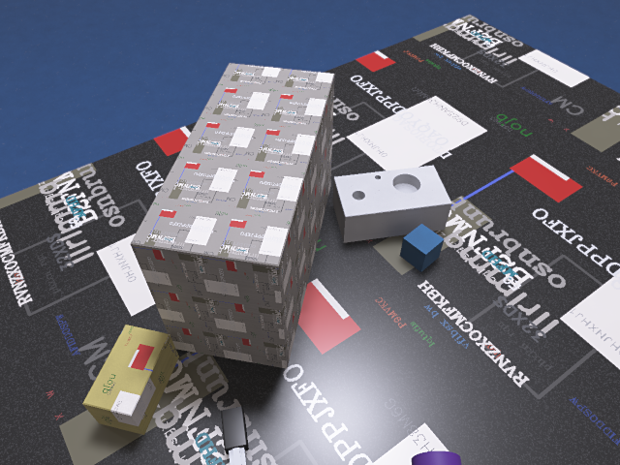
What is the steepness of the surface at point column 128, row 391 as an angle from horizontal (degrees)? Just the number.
0
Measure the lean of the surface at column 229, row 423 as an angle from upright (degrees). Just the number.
90
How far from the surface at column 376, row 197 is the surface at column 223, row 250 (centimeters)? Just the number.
22.3
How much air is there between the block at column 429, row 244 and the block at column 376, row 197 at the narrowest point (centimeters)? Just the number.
1.1
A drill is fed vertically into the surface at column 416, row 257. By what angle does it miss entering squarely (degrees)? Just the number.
90
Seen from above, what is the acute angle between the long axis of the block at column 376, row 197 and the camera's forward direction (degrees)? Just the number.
81
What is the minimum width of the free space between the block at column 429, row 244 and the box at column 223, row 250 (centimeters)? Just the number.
8.4
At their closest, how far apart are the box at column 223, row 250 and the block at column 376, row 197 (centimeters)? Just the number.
0.6
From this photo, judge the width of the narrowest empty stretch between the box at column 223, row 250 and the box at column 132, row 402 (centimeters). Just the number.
0.6
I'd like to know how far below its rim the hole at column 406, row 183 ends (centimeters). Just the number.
1.3
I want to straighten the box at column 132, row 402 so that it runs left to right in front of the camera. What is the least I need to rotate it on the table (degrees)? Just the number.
77
